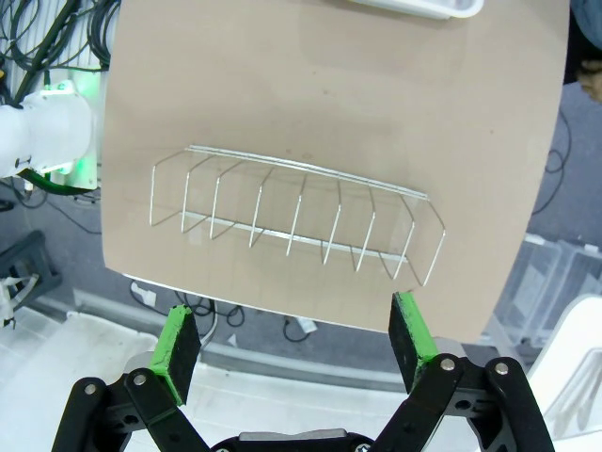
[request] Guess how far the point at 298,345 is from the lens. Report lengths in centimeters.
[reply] 162.3 cm
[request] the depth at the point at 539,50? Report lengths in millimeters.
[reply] 322 mm
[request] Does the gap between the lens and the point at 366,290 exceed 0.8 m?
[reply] no
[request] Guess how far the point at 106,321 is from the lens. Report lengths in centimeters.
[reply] 168.6 cm
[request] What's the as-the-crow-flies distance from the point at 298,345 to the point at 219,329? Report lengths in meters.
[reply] 0.405 m
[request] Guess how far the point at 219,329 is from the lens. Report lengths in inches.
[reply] 64.6 in
